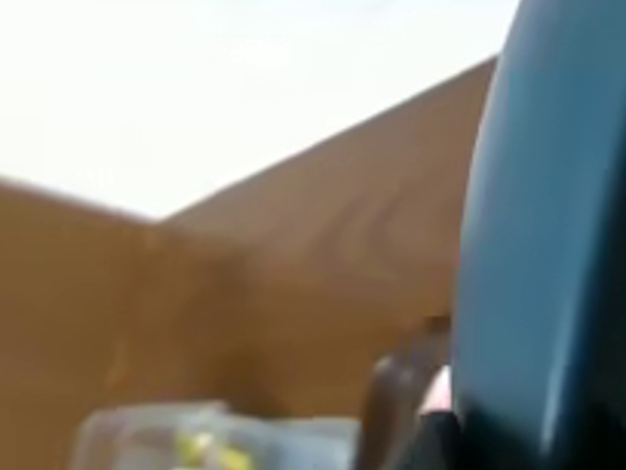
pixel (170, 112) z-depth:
88 centimeters
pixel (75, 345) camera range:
125 centimeters
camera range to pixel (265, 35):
69 centimeters
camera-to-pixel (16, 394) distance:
122 centimeters
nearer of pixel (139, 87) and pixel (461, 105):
pixel (461, 105)
